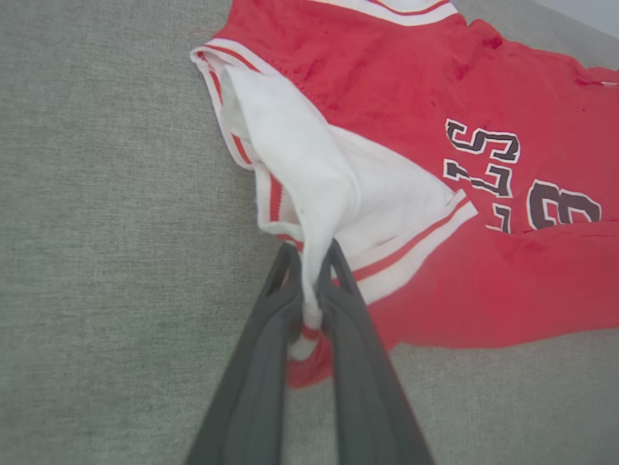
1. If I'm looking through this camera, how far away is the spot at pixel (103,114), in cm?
16.2 cm
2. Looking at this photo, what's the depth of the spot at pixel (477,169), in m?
0.214 m
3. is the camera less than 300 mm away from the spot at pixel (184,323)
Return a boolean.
True
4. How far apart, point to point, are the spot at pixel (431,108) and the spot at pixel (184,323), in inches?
7.9 in
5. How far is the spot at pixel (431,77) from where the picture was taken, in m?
0.216 m
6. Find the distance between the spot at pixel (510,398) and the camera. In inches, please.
7.6 in
